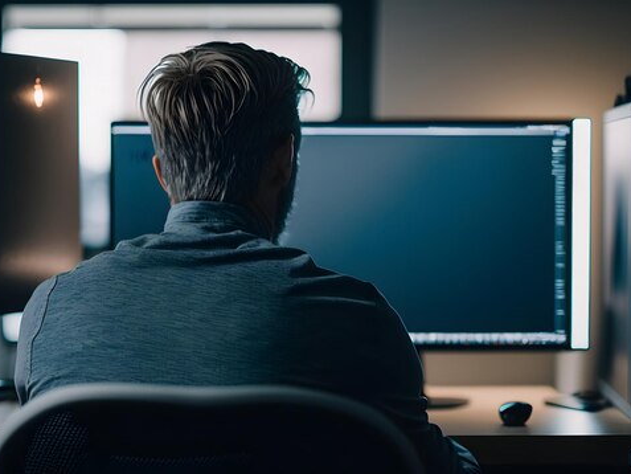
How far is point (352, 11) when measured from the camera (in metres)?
1.99

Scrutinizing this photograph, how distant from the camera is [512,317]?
1712 millimetres

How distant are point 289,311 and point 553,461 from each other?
71 centimetres

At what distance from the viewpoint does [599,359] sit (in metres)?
1.82

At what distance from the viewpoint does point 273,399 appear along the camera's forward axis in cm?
72

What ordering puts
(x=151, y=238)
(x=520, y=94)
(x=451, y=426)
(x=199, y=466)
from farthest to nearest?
(x=520, y=94)
(x=451, y=426)
(x=151, y=238)
(x=199, y=466)

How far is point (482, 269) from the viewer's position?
5.61 feet

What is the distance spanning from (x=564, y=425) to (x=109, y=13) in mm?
1268

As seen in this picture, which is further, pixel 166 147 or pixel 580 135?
pixel 580 135

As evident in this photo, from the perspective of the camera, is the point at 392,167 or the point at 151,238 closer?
the point at 151,238

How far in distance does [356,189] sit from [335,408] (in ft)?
3.24

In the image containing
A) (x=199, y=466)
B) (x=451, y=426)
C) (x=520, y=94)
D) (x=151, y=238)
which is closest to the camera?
(x=199, y=466)

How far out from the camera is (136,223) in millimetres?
1717

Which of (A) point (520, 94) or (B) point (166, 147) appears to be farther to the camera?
(A) point (520, 94)

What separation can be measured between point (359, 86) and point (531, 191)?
0.48 metres

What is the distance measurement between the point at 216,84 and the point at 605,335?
1038 mm

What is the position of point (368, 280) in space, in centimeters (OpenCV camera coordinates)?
(10, 8, 170)

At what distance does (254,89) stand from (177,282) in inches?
11.0

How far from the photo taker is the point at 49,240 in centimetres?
176

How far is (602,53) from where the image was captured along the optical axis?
75.0 inches

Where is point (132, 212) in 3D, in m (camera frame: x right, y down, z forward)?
(-0.34, -0.05, 1.72)

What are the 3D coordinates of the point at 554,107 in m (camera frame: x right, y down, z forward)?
(0.50, -0.27, 1.92)

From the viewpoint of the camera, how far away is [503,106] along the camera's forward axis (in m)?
1.92
